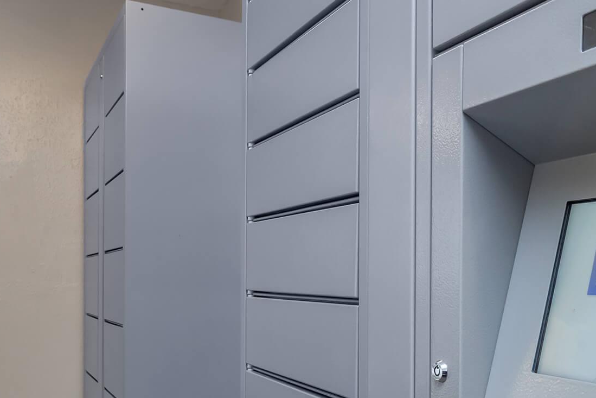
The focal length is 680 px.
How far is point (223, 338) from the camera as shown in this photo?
247cm

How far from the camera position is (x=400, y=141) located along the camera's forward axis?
0.86 meters

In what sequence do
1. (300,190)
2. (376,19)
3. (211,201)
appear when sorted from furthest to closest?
1. (211,201)
2. (300,190)
3. (376,19)

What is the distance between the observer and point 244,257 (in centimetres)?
139

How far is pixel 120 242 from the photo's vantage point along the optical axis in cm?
249

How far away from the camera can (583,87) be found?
0.63 m

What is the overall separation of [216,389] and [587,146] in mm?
1957

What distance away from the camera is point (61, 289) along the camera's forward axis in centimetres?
334

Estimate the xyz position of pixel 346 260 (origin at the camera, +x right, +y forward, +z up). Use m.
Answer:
(0.07, 0.99, -0.09)

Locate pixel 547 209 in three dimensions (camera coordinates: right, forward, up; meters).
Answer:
(0.28, 0.75, -0.01)

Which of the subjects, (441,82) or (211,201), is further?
(211,201)

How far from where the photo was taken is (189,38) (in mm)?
2562

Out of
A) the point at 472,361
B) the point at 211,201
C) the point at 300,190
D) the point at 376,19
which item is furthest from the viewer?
the point at 211,201

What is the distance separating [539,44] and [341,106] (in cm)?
41

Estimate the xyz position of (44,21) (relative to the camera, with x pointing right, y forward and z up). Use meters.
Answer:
(-1.19, 3.45, 0.82)

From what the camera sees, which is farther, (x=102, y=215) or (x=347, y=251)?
(x=102, y=215)

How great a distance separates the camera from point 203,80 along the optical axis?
2570 millimetres

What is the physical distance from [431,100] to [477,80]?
86 mm

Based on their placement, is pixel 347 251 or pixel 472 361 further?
pixel 347 251

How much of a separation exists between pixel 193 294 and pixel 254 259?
1158 millimetres

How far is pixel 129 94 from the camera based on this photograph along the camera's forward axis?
8.08ft

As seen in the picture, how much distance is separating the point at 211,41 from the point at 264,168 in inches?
55.0

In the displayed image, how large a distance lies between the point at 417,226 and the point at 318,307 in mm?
305
